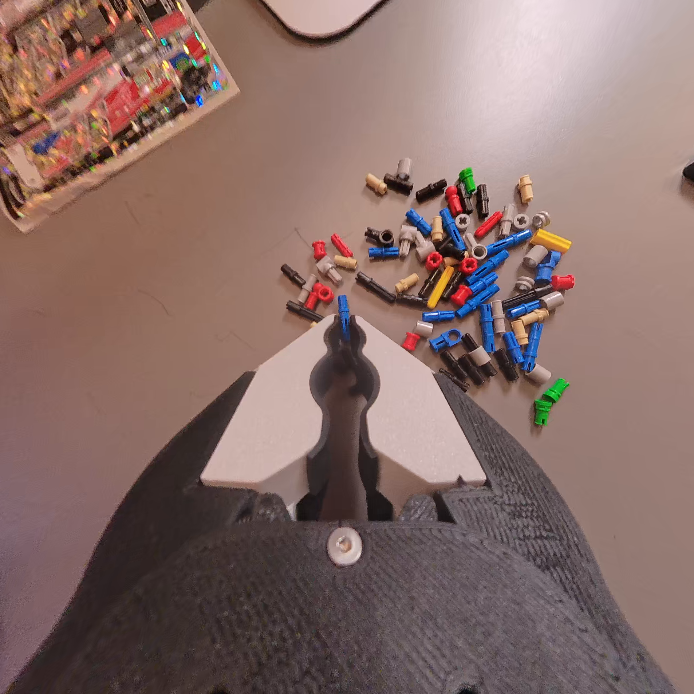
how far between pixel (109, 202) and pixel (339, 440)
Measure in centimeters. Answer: 20.1cm
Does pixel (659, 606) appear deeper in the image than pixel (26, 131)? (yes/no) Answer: no
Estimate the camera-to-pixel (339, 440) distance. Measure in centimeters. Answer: 15.4cm
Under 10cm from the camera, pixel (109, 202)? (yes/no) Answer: no
